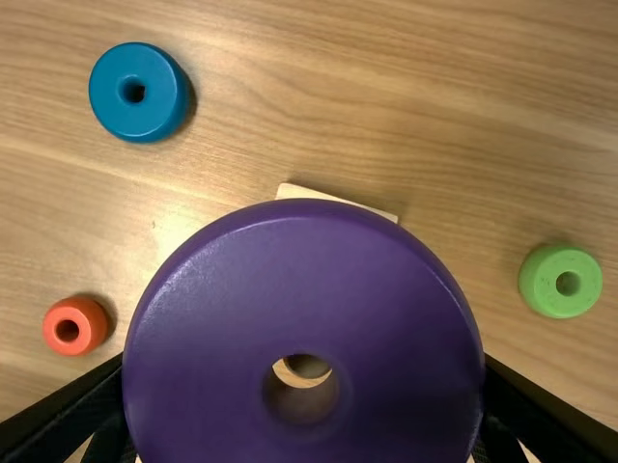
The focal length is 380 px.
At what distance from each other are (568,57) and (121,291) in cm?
36.7

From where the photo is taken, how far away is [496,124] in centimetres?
26.6

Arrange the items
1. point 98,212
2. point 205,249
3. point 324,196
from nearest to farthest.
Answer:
point 205,249, point 324,196, point 98,212

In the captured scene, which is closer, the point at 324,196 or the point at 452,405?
the point at 452,405

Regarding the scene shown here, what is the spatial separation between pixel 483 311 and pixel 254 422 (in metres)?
0.254

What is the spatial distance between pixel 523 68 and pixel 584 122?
0.058 m

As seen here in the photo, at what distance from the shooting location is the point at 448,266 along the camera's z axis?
27.7 centimetres

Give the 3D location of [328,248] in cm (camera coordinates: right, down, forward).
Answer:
(0.5, 0.3, 6.8)

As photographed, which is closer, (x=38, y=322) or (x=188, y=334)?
(x=188, y=334)

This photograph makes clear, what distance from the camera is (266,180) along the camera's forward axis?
0.274m

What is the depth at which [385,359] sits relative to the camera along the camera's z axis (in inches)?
2.78

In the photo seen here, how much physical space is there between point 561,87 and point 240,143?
23.2 cm

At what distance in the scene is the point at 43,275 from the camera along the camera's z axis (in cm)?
28.5

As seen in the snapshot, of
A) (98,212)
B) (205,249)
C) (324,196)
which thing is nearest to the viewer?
(205,249)

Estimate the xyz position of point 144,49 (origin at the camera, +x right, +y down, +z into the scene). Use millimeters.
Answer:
(-106, -123, 248)

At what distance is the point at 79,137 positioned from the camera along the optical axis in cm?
27.4

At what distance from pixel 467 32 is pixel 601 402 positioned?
0.972 ft

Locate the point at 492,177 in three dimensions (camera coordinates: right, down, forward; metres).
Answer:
(0.138, -0.041, 0.270)

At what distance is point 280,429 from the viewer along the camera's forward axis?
0.074 meters

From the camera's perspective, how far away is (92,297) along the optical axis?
28.6 cm

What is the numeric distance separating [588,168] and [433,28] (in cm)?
15.1

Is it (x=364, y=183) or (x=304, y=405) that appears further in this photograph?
(x=364, y=183)

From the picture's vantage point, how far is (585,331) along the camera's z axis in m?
0.280
